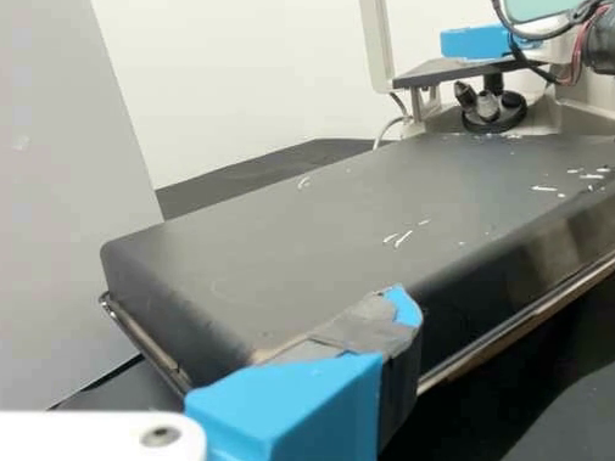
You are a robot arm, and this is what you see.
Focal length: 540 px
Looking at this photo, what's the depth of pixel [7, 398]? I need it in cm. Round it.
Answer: Somewhere near 43 centimetres.
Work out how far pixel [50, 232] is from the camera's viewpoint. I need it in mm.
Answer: Depth: 434 millimetres.
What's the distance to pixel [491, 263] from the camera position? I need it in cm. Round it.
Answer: Estimated at 29 centimetres.
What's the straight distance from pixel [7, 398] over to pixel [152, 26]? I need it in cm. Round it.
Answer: Straight line: 84 centimetres.
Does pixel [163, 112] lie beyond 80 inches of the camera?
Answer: no
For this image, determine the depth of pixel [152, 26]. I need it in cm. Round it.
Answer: Estimated at 108 centimetres.
